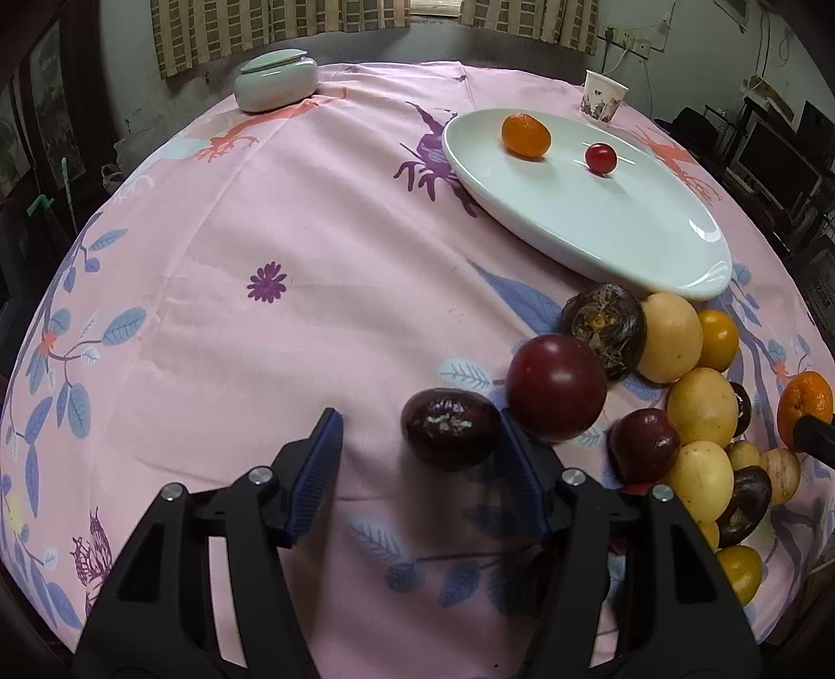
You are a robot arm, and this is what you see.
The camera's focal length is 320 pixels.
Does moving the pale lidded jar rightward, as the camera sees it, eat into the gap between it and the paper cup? Yes
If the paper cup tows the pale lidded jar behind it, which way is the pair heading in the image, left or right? Right
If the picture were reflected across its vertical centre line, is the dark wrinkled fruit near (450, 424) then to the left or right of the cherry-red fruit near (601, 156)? Right
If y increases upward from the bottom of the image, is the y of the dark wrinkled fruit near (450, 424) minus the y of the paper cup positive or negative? Negative
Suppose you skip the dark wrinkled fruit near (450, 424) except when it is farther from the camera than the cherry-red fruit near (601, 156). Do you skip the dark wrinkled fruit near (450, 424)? Yes
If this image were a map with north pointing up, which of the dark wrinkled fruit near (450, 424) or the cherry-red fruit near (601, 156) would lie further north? The cherry-red fruit
